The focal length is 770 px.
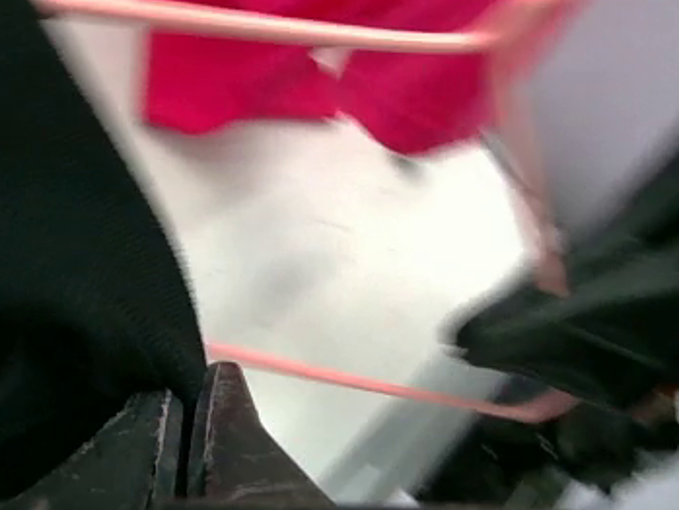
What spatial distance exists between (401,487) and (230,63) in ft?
1.086

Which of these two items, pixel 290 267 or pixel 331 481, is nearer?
pixel 331 481

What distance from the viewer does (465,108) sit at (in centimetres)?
38.7

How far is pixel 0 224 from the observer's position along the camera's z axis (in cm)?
14.4

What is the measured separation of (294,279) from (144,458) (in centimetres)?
47.3

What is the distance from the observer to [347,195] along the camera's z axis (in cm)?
62.5

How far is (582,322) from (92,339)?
0.191 meters

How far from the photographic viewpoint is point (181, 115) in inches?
20.78

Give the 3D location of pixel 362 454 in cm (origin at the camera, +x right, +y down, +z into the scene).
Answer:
(1.6, 14.3, 54.9)

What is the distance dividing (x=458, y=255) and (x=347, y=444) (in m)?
0.216

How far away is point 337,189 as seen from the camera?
24.46 inches

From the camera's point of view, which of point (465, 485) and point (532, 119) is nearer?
point (465, 485)

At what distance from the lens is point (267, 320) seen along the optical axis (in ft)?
1.756

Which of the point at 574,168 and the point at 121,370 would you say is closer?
the point at 121,370

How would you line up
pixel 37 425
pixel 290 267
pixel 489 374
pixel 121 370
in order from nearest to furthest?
pixel 121 370 → pixel 37 425 → pixel 290 267 → pixel 489 374

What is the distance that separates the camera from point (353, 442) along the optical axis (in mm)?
547

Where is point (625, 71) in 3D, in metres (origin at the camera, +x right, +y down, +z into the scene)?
(0.255, -0.165, 0.738)

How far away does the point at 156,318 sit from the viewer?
0.128 meters

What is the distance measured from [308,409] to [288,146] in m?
0.206

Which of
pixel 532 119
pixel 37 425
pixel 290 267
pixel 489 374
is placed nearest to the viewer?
pixel 37 425

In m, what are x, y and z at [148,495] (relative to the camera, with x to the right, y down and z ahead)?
(-0.020, 0.026, 0.079)

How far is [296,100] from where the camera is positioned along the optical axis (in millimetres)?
604

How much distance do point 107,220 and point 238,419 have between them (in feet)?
0.195
